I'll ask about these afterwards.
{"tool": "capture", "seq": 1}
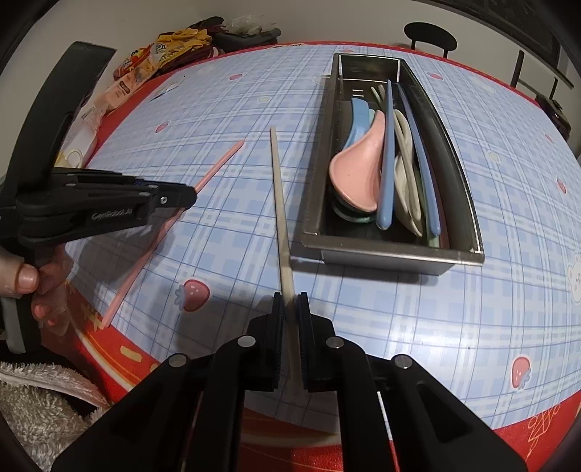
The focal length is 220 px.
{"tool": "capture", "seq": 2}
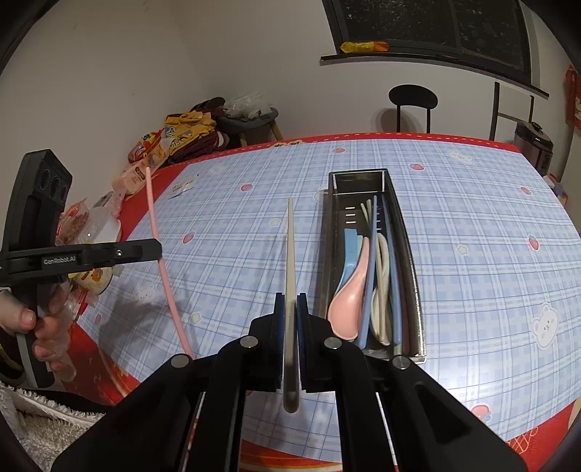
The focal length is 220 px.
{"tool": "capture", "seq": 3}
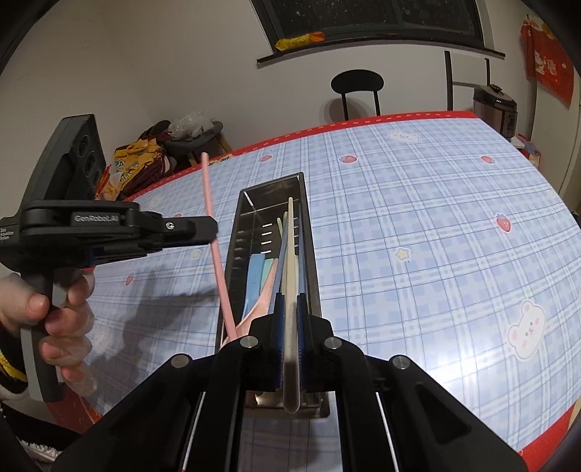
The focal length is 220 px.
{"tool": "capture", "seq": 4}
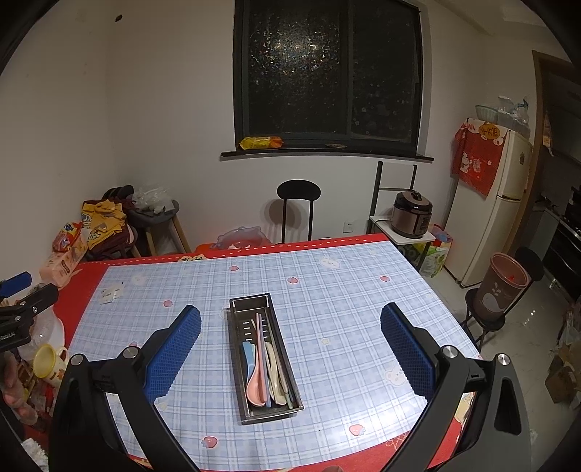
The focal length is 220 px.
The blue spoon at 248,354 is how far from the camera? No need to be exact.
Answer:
15 inches
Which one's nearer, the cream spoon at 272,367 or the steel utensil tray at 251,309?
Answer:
The cream spoon
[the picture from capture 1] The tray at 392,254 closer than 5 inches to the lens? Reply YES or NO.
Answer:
YES
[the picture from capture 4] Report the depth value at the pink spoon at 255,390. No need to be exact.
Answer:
13 inches
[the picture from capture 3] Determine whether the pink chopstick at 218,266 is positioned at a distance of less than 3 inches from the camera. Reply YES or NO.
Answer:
NO
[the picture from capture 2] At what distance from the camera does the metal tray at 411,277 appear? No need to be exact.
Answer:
8 inches
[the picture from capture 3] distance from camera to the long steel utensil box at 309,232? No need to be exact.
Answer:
9 inches
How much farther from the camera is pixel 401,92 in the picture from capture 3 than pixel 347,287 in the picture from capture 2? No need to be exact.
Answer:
28 inches
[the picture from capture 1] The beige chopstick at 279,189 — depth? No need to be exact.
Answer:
7 inches
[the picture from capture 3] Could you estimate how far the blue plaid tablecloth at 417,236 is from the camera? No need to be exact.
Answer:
9 inches
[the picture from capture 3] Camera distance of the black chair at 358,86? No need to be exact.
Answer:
31 inches
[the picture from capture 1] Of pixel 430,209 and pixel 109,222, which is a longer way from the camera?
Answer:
Pixel 430,209
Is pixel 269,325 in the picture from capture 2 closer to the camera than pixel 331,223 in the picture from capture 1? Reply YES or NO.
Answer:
YES
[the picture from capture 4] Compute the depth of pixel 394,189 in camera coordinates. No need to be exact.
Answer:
61 inches
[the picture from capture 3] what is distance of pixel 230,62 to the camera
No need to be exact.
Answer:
34 inches
